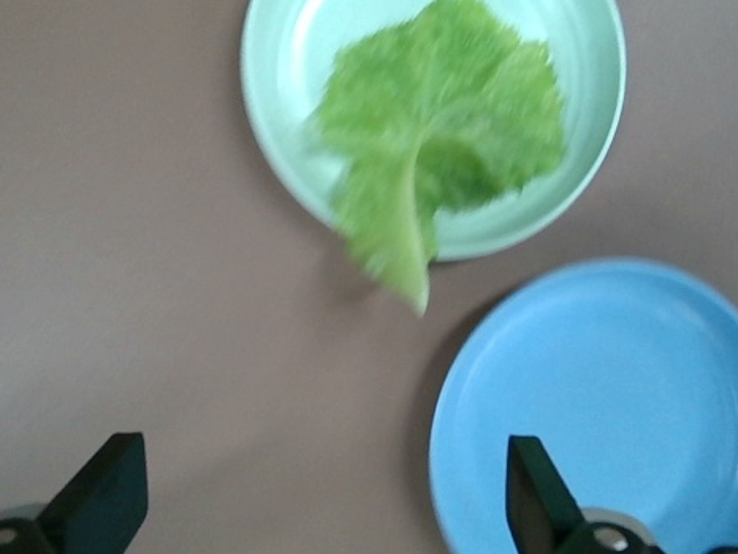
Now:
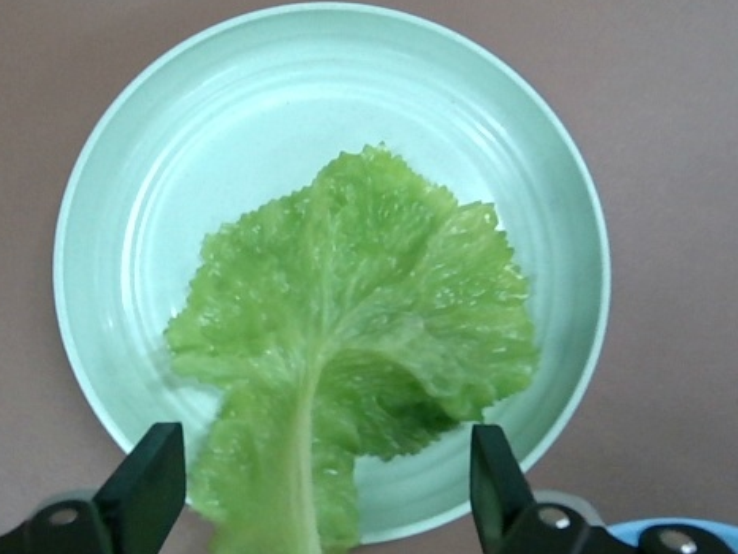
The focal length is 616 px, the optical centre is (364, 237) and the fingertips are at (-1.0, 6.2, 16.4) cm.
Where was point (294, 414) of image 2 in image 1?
[401, 175]
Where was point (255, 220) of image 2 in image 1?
[373, 41]
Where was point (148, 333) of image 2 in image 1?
[300, 115]
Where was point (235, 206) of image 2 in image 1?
[358, 29]
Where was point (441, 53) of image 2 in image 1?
out of view
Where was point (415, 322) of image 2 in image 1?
[484, 122]
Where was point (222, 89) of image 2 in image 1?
out of view
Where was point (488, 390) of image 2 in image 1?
[528, 172]
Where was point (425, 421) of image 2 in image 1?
[482, 190]
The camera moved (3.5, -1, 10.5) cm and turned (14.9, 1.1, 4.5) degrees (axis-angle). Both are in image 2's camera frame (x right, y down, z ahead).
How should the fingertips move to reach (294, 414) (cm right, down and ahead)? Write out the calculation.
Same point in image 1: (401, 175)
Lens distortion: small
Without the rotation = (401, 175) rotated by (-14.9, -1.1, -4.5) degrees = (391, 334)
Shift in x = 391 - 294 = 97 px
Pixels from centre = 391 - 364 = 27 px
Depth = (focal length · move right - pixels from centre · move ahead) / shift = (616 · 3.5 - 27 · 10.5) / 97 = (2156 - 283.5) / 97 = 1872.5 / 97 = 19.3 cm
Right of the camera = (x - centre x) · depth / focal length = (294 - 364) · 19.3 / 616 = -2.2 cm
Down from the camera = (y - centre y) · depth / focal length = (414 - 237) · 19.3 / 616 = 5.5 cm
From the fingertips = (right, down, depth) - fingertips = (-2.2, 5.5, 19.3) - (-1.0, 6.2, 16.4) = (-1.2, -0.7, 2.9) cm
Would the fingertips close on that exact spot? no
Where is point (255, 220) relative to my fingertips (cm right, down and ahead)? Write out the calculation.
Same point in image 1: (373, 41)
Lens distortion: small
Without the rotation = (373, 41) rotated by (-14.9, -1.1, -4.5) degrees = (352, 208)
Shift in x = 352 - 255 = 97 px
Pixels from centre = 352 - 364 = -12 px
Depth = (focal length · move right - pixels from centre · move ahead) / shift = (616 · 3.5 - (-12) · 10.5) / 97 = (2156 - (-126)) / 97 = 2282 / 97 = 23.5 cm
Right of the camera = (x - centre x) · depth / focal length = (255 - 364) · 23.5 / 616 = -4.2 cm
Down from the camera = (y - centre y) · depth / focal length = (220 - 237) · 23.5 / 616 = -0.6 cm
From the fingertips = (right, down, depth) - fingertips = (-4.2, -0.6, 23.5) - (-1.0, 6.2, 16.4) = (-3.2, -6.8, 7.1) cm
Would the fingertips close on that exact spot? no
